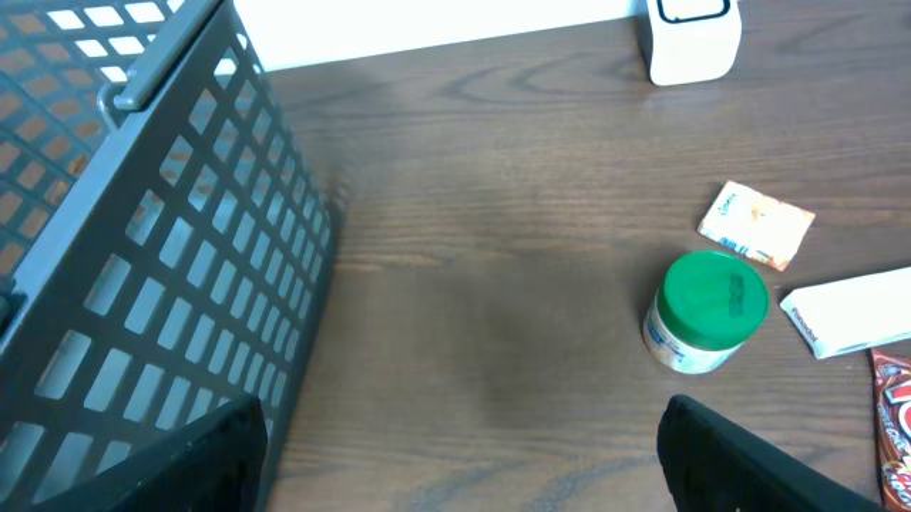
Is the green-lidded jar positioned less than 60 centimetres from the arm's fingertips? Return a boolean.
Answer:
True
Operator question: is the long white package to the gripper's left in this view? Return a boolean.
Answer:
False
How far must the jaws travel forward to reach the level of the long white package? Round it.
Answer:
Roughly 22 centimetres
